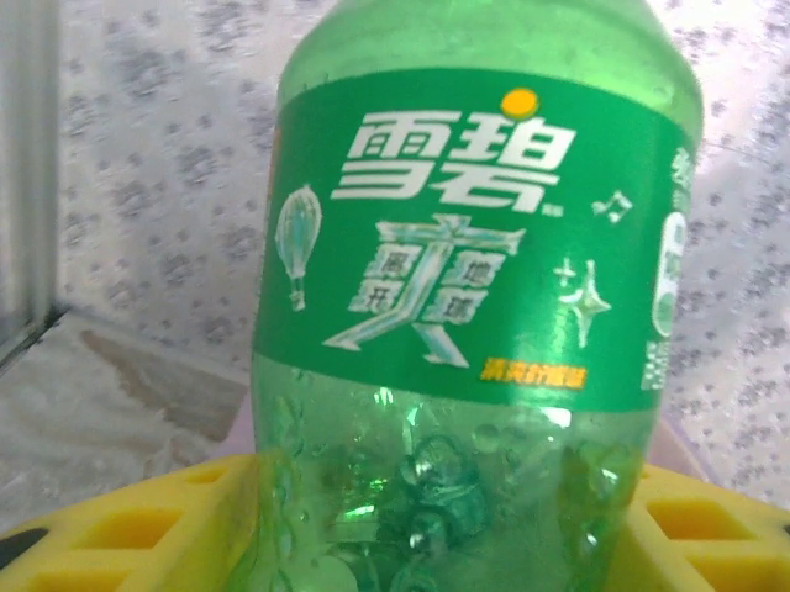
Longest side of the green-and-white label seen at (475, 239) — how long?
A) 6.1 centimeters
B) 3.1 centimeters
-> A) 6.1 centimeters
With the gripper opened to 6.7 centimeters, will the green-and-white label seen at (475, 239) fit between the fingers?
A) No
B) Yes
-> B) Yes
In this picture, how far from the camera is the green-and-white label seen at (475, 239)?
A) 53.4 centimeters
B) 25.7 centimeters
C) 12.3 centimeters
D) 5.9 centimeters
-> D) 5.9 centimeters
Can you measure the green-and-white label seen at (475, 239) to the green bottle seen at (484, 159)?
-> 1.0 centimeters
